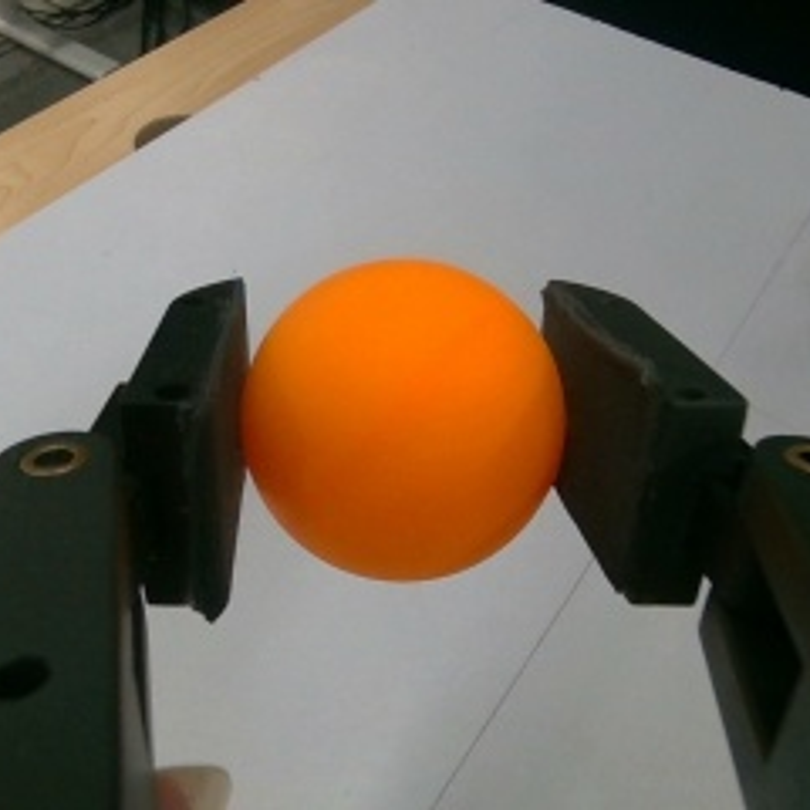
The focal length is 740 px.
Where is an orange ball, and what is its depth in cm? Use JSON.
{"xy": [403, 406], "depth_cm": 9.1}
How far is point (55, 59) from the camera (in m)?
1.715
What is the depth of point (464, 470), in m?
0.091
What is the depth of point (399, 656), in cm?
23.6
